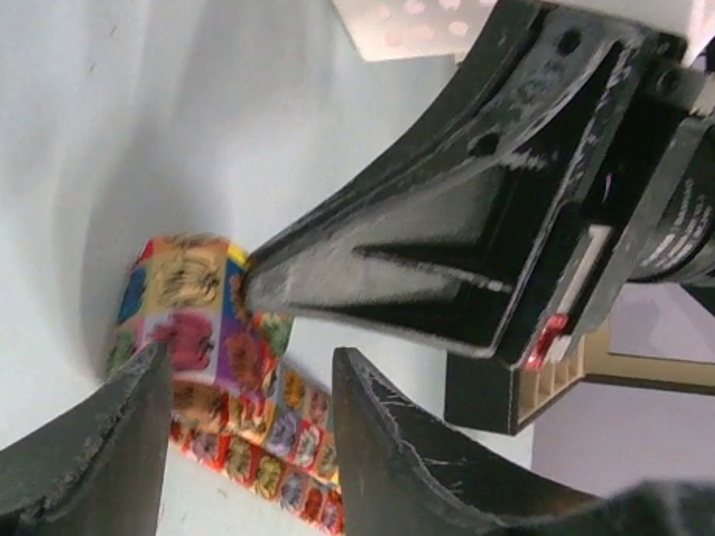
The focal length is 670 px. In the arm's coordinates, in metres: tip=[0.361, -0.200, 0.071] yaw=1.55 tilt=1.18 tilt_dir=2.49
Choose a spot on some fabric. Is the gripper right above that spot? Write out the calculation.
Fabric: pixel (170, 298)
Where the gripper would land: (50, 337)
Gap right in the image ≈ 0.020 m
Gap up in the image ≈ 0.010 m
Image right, in the arm's axes = (cos(yaw), sin(yaw)) = (cos(1.55), sin(1.55)) = (0.021, 1.000)
Image up, in the arm's axes = (-sin(yaw), cos(yaw)) = (-1.000, 0.021)
Move = gap right * image right + gap up * image up = 0.020 * (0.021, 1.000) + 0.010 * (-1.000, 0.021) = (-0.010, 0.020) m
Goal = tip + move = (0.361, -0.200) + (-0.010, 0.020) = (0.351, -0.180) m
Length of the move = sqrt((-0.010)^2 + 0.020^2) = 0.022 m
Lined up (within 0.02 m)? 0.022 >= 0.02, so no
